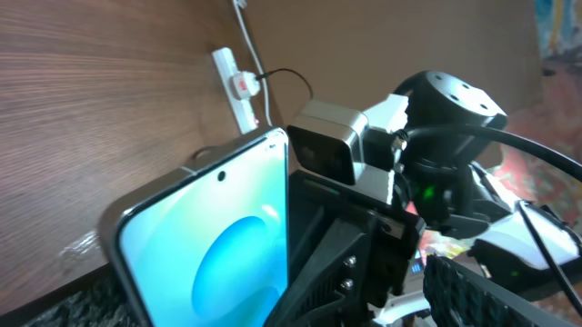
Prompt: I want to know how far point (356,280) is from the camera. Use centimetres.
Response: 18.6 centimetres

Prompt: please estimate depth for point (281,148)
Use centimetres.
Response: 10.2 centimetres

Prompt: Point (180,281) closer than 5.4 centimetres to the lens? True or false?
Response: False

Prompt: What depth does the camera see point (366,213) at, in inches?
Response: 7.1 inches

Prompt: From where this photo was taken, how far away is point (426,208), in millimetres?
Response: 260 millimetres

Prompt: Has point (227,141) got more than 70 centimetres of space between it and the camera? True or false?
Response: False

